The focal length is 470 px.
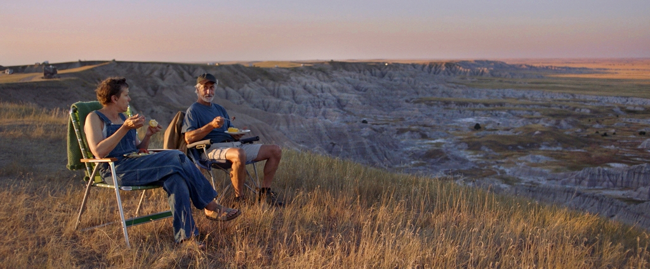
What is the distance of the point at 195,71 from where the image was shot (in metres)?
51.5

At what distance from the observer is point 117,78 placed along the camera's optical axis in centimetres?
385

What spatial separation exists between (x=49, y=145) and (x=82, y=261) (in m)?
4.57

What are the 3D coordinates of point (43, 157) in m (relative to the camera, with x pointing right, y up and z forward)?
(-3.91, -0.32, 6.46)

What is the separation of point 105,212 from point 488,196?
15.6 feet

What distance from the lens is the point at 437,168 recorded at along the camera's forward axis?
28.7 meters

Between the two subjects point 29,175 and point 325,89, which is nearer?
point 29,175

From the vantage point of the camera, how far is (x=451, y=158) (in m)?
31.2

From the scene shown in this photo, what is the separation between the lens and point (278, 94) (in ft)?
178

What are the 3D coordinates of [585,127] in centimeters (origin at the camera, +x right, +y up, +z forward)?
(2347, 66, 4191)

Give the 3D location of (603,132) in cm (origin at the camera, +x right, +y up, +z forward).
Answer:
(2193, 13, 3666)

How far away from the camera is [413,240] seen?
3656 mm

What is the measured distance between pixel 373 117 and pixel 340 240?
5046 centimetres

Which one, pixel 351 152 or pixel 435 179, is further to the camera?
pixel 351 152

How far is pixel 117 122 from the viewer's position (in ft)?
13.0

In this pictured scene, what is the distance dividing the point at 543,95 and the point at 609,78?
11.9m

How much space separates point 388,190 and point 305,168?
145 cm

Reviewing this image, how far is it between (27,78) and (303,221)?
110 feet

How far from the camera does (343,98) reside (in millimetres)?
59281

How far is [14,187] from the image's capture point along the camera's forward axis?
5.00 metres

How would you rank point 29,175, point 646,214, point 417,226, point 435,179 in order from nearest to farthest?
point 417,226 → point 29,175 → point 435,179 → point 646,214

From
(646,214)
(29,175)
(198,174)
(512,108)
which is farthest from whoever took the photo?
(512,108)
